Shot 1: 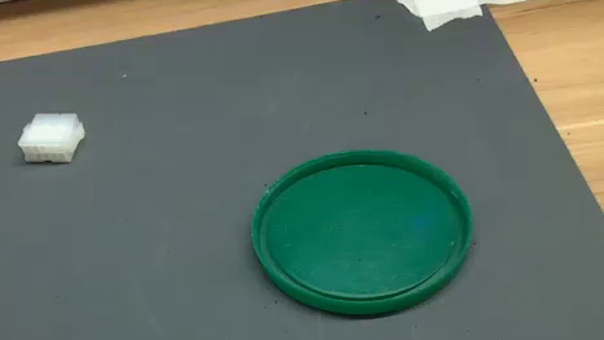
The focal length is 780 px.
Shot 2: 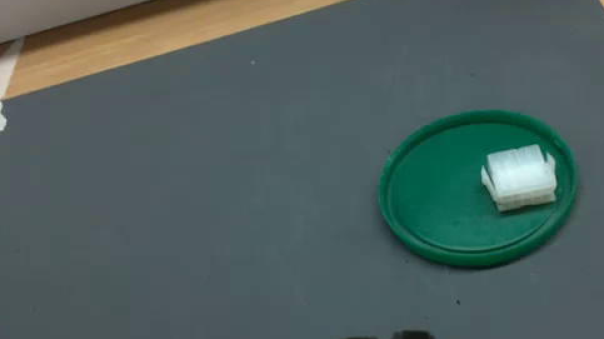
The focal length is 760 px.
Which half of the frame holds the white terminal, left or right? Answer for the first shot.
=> left
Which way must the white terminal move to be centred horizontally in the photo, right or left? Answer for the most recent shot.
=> left
